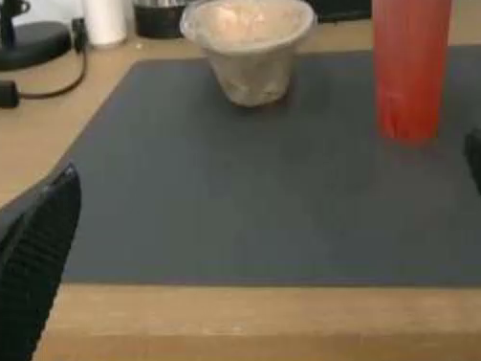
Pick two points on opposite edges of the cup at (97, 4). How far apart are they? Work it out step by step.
Actual span ≈ 6.3 cm
Opposite edges: (82, 6), (123, 2)
Span in pixels = sqrt((123 - 82)^2 + (6 - 2)^2) = 41 px
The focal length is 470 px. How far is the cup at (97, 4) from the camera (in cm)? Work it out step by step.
Distance from the camera = focal length * actual span / span in pixels = 470 * 6.3 / 41 = 72.2 cm
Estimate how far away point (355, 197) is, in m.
0.34
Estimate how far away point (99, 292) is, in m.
0.28
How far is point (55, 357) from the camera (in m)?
0.25
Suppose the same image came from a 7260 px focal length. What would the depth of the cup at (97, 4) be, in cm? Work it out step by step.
Distance from the camera = focal length * actual span / span in pixels = 7260 * 6.3 / 41 = 1115.6 cm
